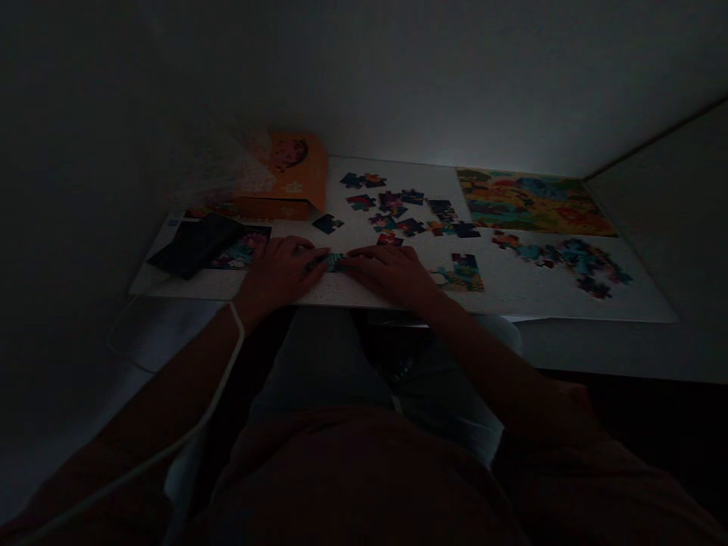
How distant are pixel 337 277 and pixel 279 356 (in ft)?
0.971

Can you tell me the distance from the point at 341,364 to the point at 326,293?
227 millimetres

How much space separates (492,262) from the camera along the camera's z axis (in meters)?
0.463

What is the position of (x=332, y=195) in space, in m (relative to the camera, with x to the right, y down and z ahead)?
(-0.064, -0.201, 0.454)

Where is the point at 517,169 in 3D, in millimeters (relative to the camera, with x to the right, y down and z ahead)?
(355, -322, 618)

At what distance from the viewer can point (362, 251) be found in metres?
0.368

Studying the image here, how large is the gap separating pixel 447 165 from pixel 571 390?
84.6 centimetres

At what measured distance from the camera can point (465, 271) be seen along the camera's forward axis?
17.25 inches

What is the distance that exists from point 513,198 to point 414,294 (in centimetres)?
41.0

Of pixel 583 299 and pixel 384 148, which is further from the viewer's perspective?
pixel 384 148

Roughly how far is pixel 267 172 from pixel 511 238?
474 millimetres

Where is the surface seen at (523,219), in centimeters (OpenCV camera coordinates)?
(31.6, -14.2, 53.6)

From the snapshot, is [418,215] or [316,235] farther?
[418,215]

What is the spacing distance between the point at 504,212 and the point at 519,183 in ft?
0.431

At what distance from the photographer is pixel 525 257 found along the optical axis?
48.8cm

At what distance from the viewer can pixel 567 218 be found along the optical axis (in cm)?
56.6

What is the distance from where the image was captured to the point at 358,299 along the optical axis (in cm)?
35.8

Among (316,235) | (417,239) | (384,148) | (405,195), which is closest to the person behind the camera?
(316,235)

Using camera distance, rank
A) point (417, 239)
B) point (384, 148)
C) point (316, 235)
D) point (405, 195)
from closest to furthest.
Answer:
point (316, 235) → point (417, 239) → point (405, 195) → point (384, 148)

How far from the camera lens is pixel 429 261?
431 mm

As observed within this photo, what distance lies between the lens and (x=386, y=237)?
1.426ft

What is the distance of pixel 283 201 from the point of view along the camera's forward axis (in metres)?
0.354

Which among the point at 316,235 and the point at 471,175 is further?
the point at 471,175
